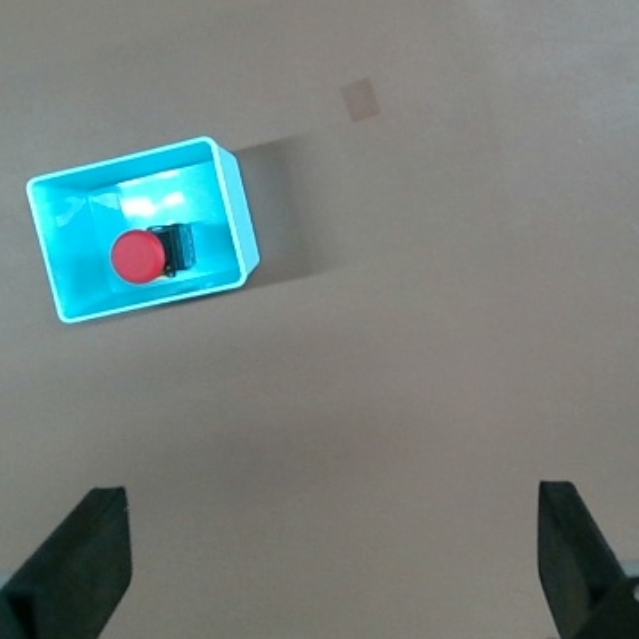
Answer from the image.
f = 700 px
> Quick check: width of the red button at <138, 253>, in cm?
4
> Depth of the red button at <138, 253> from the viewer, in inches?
19
